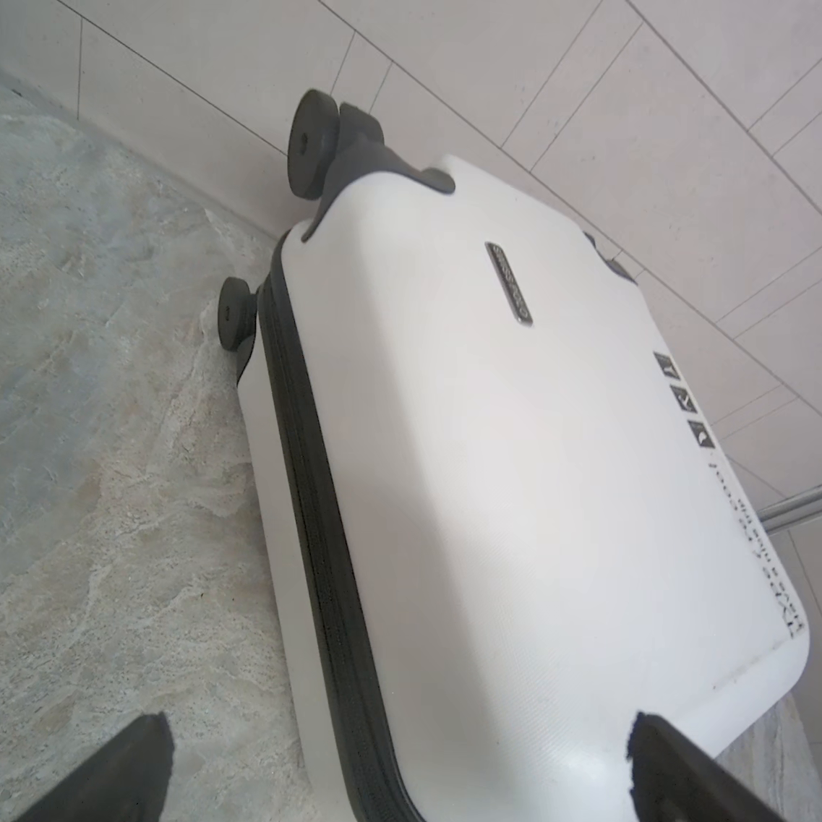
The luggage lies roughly 104 millimeters from the fingertips.
